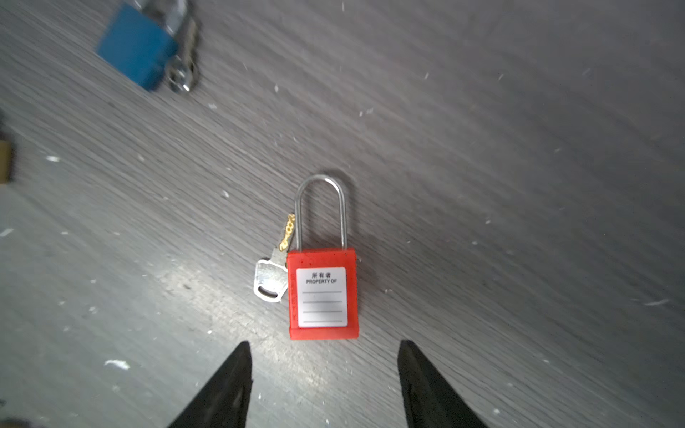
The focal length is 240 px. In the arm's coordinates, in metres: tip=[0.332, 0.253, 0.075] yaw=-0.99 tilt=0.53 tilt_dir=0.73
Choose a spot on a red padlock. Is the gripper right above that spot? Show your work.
Red padlock: at (322, 296)
Where the gripper would land: (331, 318)
Error right in the image: about -0.005 m
Error up in the image: about 0.011 m
Image right, in the arm's axes = (cos(yaw), sin(yaw)) = (cos(-0.99), sin(-0.99)) = (0.549, -0.836)
Image up, in the arm's axes = (-sin(yaw), cos(yaw)) = (0.836, 0.549)
Move = error right * image right + error up * image up = -0.005 * (0.549, -0.836) + 0.011 * (0.836, 0.549) = (0.006, 0.010) m
Goal = tip + move = (0.332, 0.253) + (0.006, 0.010) = (0.338, 0.263) m
Length of the move = sqrt(0.006^2 + 0.010^2) = 0.012 m
Lined up (within 0.02 m)? 0.012 < 0.02, so yes
